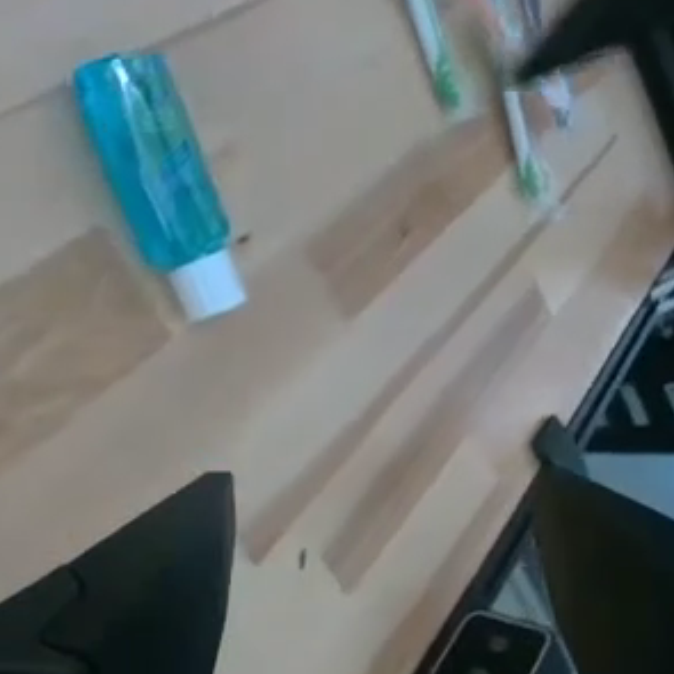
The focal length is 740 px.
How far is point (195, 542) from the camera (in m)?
0.082
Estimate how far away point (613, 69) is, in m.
0.513
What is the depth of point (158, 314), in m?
0.261
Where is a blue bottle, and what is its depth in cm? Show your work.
Pixel: (131, 106)
Edge pixels: (111, 56), (213, 313)
Apparent size = sqrt((213 - 111)^2 + (313 - 56)^2) = 277 px
Actual size: about 8.9 cm
Depth = focal length * actual size / apparent size = 740 * 8.9 / 277 = 23.8 cm
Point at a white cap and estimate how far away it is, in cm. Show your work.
Pixel: (209, 286)
Edge pixels: (178, 301), (237, 274)
Apparent size = sqrt((237 - 178)^2 + (301 - 274)^2) = 65 px
Actual size: about 2.2 cm
Depth = focal length * actual size / apparent size = 740 * 2.2 / 65 = 25.0 cm
